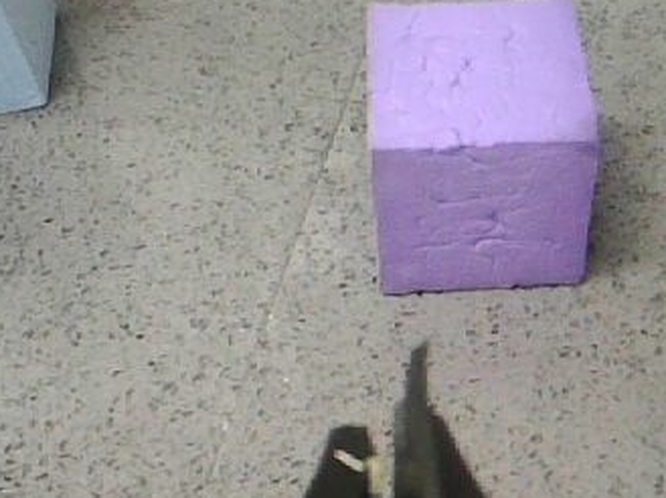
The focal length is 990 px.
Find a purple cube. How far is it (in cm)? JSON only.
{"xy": [484, 118], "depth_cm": 25.3}
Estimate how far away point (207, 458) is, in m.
0.260
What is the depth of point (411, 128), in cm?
25.1
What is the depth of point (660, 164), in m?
0.318
